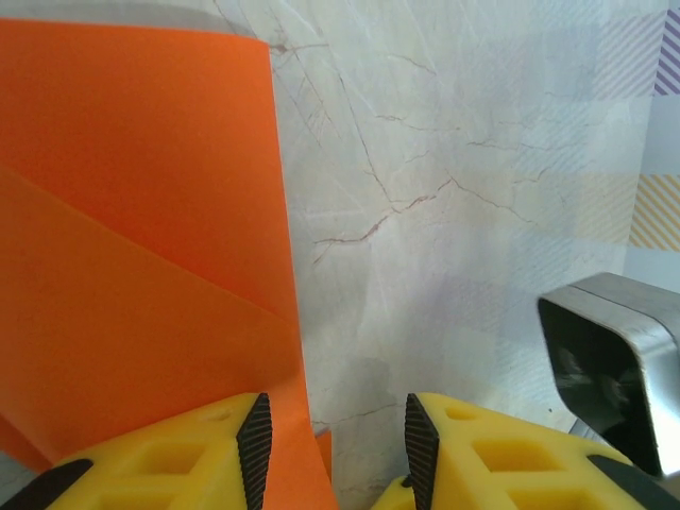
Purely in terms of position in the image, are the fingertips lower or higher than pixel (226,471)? The fingertips are higher in the image.
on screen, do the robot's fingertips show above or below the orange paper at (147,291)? The robot's fingertips appear below the orange paper at (147,291) in the photo.
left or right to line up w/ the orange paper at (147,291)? The side of the gripper that the orange paper at (147,291) is on is the left.
